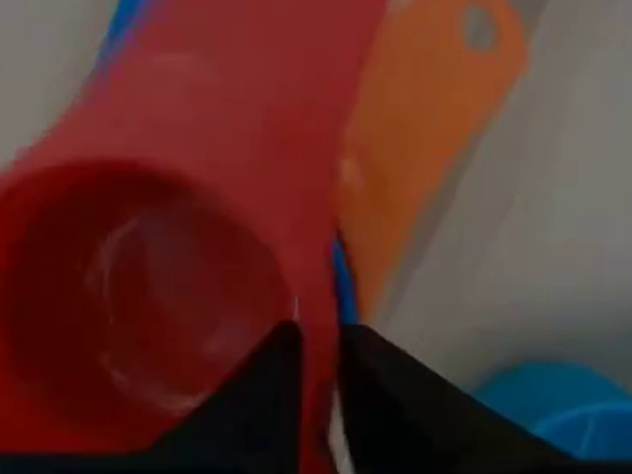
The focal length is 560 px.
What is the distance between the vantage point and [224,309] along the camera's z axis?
130 millimetres

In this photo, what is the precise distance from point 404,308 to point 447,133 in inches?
2.26

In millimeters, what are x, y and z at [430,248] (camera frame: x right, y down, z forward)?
(36, 4, 181)

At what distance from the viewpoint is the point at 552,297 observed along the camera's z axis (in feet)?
0.63

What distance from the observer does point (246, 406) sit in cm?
6.9

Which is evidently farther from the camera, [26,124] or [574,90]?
[574,90]

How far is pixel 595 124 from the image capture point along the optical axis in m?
0.18

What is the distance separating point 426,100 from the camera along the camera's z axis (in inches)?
6.53

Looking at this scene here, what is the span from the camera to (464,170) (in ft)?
0.58

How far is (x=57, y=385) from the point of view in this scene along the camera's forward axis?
0.382 feet

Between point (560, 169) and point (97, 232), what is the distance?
0.14 metres

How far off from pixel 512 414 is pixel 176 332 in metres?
0.10

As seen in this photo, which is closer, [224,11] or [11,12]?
[224,11]

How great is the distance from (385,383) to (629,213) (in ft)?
0.48

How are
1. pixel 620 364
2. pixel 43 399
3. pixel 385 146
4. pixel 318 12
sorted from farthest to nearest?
1. pixel 620 364
2. pixel 385 146
3. pixel 318 12
4. pixel 43 399

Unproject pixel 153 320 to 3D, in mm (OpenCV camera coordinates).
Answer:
(-39, 20, 129)

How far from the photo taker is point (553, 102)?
6.89 inches

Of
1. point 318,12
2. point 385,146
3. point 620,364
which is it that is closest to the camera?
point 318,12

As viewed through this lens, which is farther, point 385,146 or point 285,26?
point 385,146

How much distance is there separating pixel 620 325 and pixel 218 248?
0.486 ft

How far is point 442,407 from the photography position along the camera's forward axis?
0.232ft

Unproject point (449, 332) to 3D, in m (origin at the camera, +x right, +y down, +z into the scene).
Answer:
(0.044, 0.032, 0.189)

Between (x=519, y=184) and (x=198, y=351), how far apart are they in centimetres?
11.3
